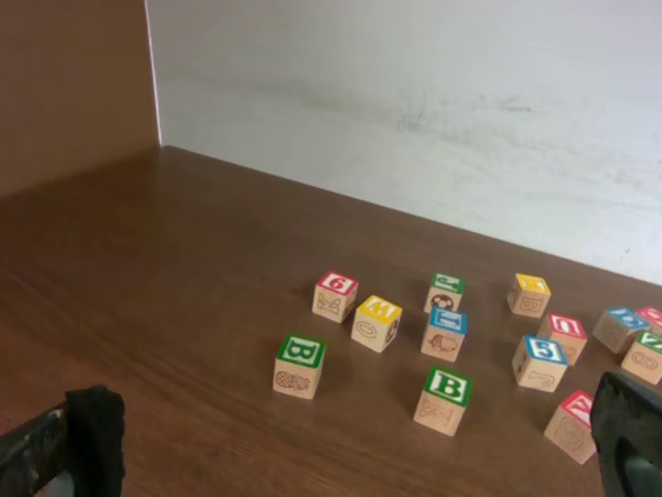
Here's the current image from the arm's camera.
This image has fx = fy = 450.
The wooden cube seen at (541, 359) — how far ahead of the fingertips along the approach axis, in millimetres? 205 mm
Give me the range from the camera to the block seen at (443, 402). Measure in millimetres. 299 mm
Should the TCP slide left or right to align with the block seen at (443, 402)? right
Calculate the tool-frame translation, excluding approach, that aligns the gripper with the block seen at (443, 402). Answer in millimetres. right: 66 mm and down: 151 mm
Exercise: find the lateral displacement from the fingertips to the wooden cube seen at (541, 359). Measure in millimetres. right: 154 mm
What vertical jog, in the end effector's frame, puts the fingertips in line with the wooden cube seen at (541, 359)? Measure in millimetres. down: 159 mm
